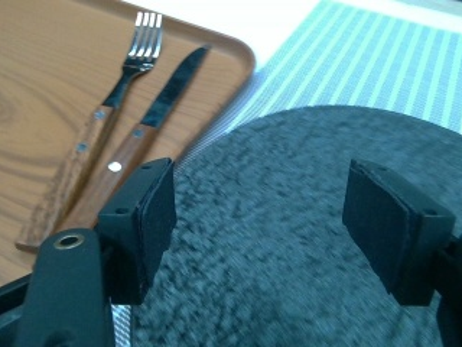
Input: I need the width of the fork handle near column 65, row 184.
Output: 15 millimetres
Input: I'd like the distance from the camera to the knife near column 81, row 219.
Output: 150 millimetres
